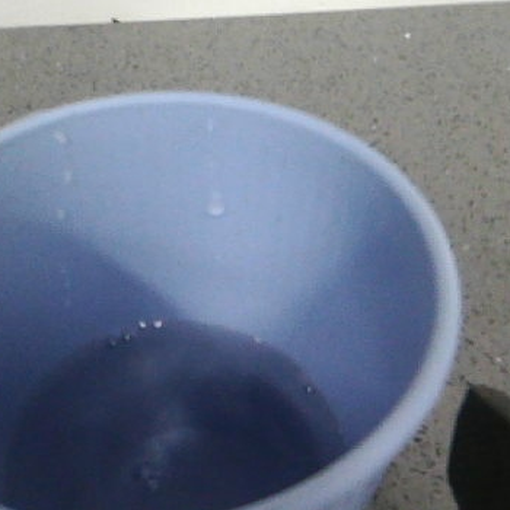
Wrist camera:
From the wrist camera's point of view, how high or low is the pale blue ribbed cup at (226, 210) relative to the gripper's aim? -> 1.3 inches up
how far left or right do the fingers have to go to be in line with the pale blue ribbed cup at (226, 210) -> 0.2 inches to the right
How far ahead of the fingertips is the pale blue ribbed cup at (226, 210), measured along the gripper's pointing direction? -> 1.1 inches
